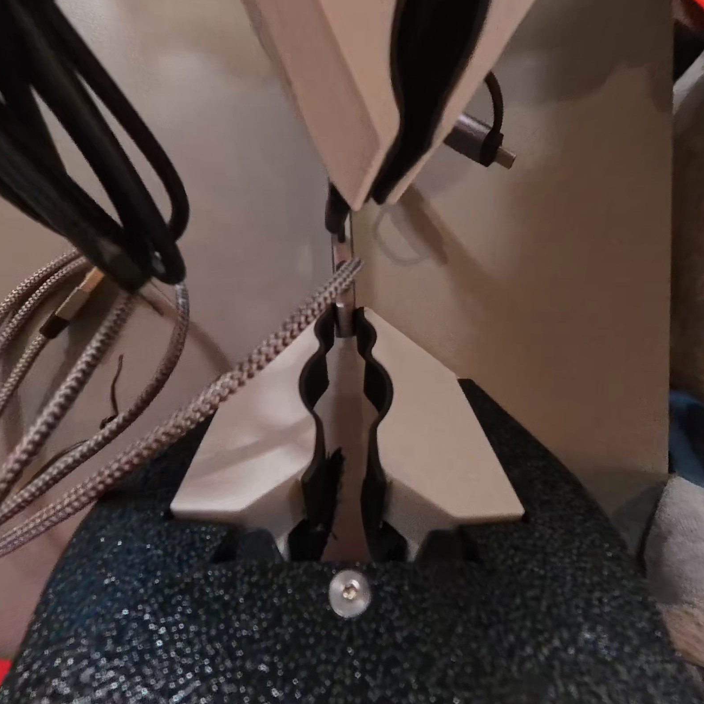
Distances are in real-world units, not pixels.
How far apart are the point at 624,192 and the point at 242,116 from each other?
0.648 feet

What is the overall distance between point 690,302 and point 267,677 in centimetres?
31.6

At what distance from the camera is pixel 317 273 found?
0.544 ft

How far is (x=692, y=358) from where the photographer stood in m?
0.245

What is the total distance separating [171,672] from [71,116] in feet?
0.282

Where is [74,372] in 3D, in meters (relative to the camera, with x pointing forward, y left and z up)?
(0.138, 0.109, -0.008)

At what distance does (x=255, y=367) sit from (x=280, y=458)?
0.088ft

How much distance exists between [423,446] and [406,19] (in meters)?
0.077

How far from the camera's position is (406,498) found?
6.8 cm

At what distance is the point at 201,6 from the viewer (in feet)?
0.508

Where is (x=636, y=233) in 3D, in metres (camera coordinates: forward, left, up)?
(0.192, -0.150, 0.063)

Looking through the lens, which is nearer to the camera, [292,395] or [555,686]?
[555,686]

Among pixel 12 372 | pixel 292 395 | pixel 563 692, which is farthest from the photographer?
pixel 12 372

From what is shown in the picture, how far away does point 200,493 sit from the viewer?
6.6 cm

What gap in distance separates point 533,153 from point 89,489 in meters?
0.223

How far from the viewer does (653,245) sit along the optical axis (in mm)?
194

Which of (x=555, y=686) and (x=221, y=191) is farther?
(x=221, y=191)

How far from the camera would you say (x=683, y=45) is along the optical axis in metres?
0.325

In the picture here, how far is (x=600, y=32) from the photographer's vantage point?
18.7 centimetres

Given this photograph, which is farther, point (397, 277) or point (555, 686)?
point (397, 277)

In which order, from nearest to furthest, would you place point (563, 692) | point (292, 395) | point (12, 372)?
point (563, 692)
point (292, 395)
point (12, 372)

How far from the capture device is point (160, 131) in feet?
0.503

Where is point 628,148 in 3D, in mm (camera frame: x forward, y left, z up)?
(191, -146, 108)
